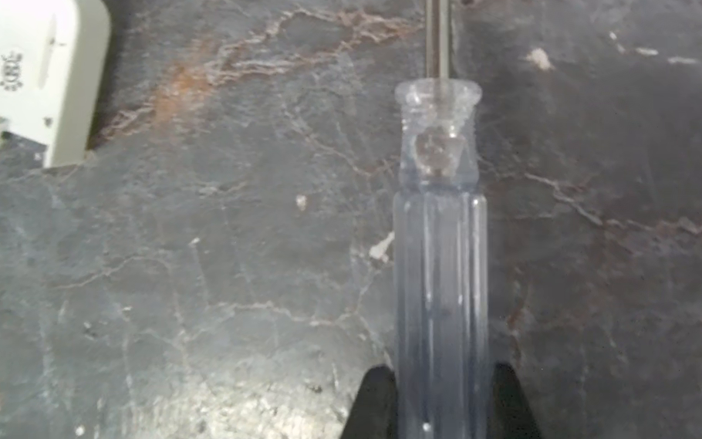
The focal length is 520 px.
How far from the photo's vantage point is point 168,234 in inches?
4.97

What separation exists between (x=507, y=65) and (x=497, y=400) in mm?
55

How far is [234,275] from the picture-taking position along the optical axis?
0.401 feet

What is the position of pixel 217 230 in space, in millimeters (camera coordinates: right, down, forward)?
(-28, 1, 122)

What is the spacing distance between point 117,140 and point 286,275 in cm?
4.9

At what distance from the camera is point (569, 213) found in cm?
9.6

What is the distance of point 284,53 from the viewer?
11.1cm

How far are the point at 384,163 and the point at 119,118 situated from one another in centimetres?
6.2

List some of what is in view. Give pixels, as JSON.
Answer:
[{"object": "screwdriver", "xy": [441, 266]}]

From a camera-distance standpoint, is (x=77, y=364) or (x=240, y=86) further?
(x=77, y=364)

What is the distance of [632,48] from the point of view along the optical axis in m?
0.087

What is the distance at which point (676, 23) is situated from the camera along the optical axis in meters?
0.084

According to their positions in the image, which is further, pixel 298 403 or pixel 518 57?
pixel 298 403

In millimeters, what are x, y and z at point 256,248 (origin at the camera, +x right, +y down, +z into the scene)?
(-19, 4, 120)

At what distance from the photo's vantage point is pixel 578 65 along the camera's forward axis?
91 millimetres

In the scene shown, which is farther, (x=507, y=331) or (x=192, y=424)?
(x=192, y=424)

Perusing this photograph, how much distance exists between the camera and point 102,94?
0.127 metres

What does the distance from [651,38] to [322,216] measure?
74 mm
